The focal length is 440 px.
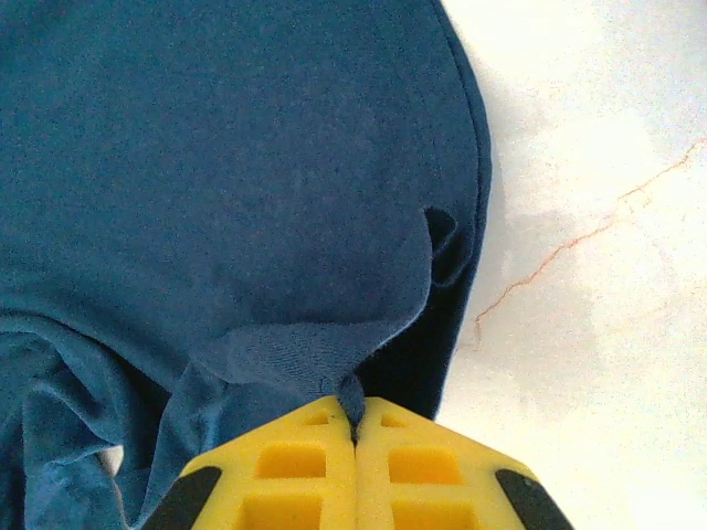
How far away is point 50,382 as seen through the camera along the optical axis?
27.4 centimetres

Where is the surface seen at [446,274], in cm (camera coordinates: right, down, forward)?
(4.0, 0.4, 18.0)

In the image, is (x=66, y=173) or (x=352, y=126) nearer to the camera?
(x=352, y=126)

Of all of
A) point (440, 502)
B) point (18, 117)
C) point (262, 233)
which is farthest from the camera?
point (18, 117)

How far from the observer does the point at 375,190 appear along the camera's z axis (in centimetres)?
20.2

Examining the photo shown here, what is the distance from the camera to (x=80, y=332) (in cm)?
26.8

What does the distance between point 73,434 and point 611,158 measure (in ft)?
1.102

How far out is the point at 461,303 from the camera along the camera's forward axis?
178 mm

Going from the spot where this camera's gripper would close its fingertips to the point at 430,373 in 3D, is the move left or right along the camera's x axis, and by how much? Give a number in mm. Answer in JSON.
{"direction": "right", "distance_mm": 29}

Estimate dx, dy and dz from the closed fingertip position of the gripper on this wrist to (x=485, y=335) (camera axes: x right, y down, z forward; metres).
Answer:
(0.057, -0.003, 0.093)

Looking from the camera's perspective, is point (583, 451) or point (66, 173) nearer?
point (583, 451)

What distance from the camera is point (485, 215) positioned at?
0.597ft

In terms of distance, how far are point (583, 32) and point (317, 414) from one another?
0.575 feet

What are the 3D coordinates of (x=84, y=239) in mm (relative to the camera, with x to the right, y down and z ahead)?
(-167, -16, 270)

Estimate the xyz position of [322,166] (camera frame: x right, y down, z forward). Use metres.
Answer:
(-0.014, -0.048, 0.212)

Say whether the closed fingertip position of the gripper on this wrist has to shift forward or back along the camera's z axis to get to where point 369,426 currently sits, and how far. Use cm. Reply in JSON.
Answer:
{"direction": "back", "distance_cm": 1.8}

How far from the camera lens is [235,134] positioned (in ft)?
0.749

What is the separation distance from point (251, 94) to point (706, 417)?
0.241 metres

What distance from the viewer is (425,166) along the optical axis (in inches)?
7.55

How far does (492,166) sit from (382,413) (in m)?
0.133

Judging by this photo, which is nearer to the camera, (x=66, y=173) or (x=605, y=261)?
(x=605, y=261)

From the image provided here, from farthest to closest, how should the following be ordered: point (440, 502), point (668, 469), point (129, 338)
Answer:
point (129, 338) → point (668, 469) → point (440, 502)

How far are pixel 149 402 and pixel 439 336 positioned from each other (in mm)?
184

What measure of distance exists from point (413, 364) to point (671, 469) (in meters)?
0.105

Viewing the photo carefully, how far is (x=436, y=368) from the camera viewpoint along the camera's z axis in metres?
0.168

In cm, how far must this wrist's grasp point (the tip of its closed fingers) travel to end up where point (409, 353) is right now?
7.9

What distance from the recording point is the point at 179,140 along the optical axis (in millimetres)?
241
